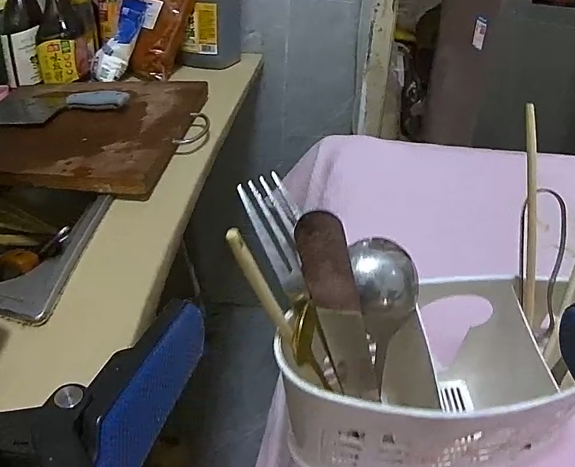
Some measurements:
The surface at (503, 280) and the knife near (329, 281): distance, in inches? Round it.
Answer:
around 4 inches
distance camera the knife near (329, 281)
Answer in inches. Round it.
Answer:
around 7 inches
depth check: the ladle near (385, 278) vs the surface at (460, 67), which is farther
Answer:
the surface at (460, 67)
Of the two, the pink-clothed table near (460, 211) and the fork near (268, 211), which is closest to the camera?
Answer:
the fork
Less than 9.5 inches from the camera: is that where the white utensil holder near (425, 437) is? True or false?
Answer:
true
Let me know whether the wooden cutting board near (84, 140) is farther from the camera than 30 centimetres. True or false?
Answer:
true
